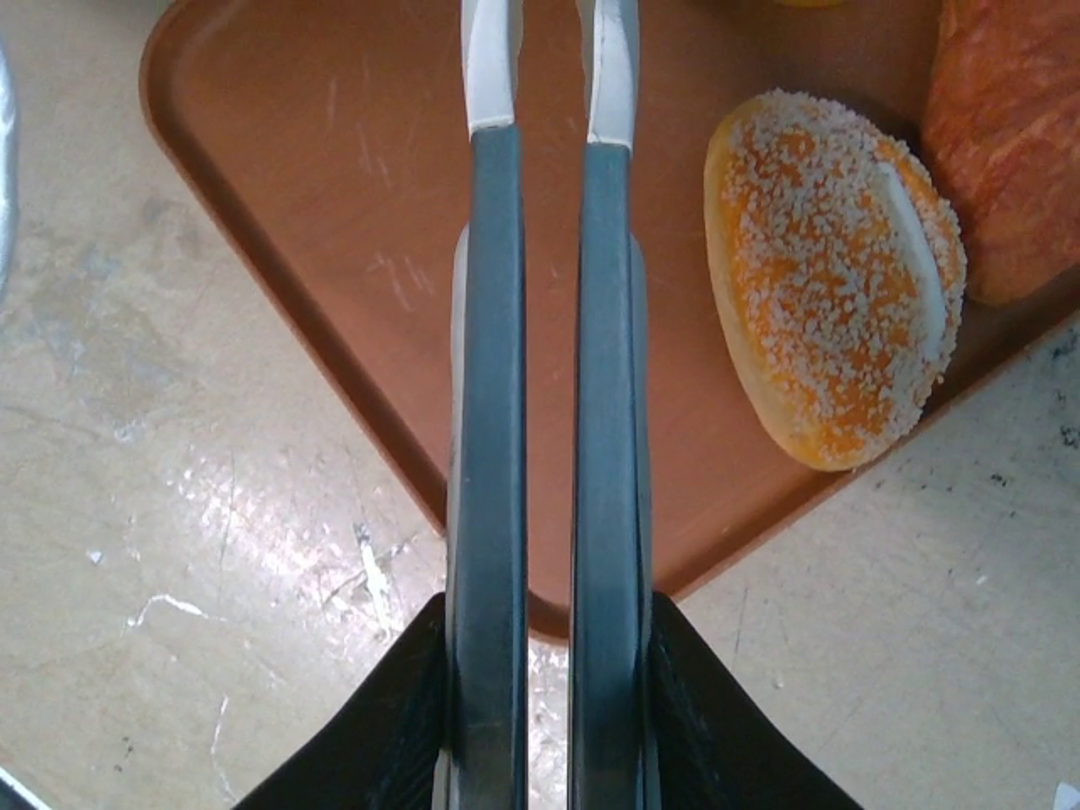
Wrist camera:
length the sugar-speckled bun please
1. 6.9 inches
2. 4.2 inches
2
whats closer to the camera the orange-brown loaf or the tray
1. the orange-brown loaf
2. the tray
1
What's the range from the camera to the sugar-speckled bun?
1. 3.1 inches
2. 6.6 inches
2
